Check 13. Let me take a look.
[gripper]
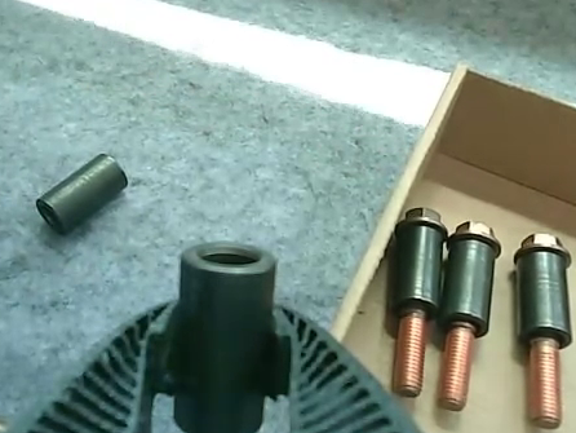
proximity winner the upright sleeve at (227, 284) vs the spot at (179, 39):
The upright sleeve at (227, 284).
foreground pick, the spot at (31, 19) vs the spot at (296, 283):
The spot at (296, 283).
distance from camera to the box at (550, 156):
0.261 metres.
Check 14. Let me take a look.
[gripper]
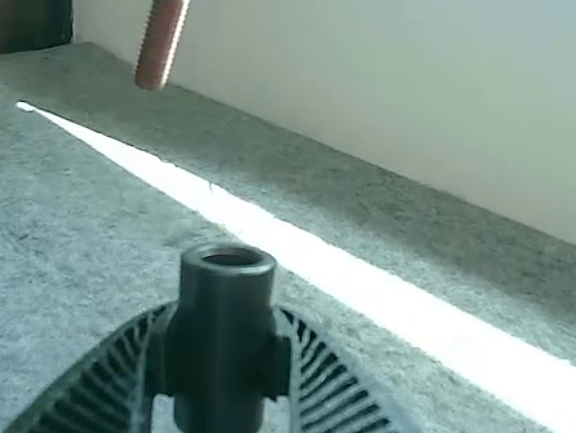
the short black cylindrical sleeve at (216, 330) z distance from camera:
0.110 metres.
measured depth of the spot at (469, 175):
0.490 metres.
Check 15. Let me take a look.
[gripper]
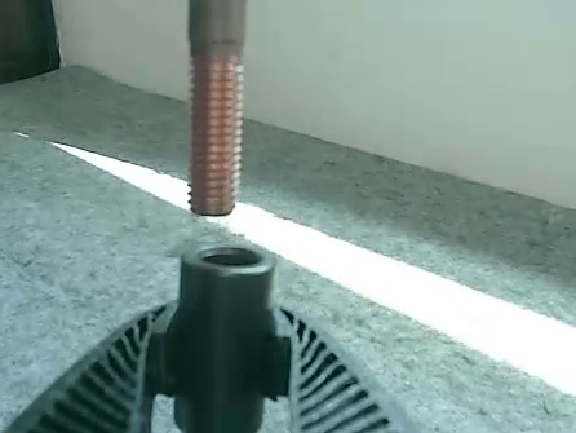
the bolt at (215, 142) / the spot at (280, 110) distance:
0.491 metres.
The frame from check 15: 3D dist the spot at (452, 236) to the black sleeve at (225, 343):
0.329 metres.
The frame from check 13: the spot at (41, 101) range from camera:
0.273 metres.
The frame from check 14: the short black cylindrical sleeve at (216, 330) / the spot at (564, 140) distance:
0.400 metres.
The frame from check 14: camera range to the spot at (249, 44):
0.577 metres.
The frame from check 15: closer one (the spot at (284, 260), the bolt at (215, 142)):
The bolt at (215, 142).
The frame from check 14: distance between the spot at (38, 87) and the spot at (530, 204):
0.479 metres.
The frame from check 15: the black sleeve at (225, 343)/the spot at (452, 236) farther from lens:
The spot at (452, 236).
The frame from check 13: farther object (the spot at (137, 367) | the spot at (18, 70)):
The spot at (18, 70).
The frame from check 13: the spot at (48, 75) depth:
0.285 metres.
